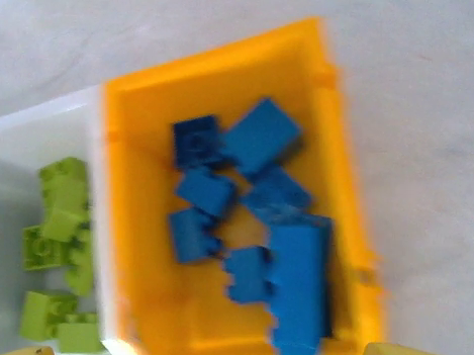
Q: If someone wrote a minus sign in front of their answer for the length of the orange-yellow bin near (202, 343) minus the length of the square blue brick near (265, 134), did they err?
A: yes
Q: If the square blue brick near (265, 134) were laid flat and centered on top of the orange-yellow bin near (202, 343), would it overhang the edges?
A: no
